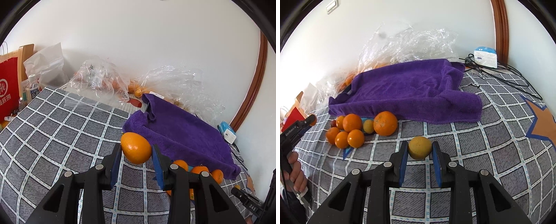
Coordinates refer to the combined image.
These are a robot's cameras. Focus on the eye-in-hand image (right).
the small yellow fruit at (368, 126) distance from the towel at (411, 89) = 0.127 m.
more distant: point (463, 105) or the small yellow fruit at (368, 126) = The small yellow fruit at (368, 126).
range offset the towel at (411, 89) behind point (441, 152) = 0.148 m.
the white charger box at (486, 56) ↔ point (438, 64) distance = 0.186 m.
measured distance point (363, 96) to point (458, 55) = 0.366 m.
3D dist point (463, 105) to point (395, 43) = 0.397 m.
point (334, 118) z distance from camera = 0.241 m.
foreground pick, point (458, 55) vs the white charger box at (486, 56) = The white charger box at (486, 56).
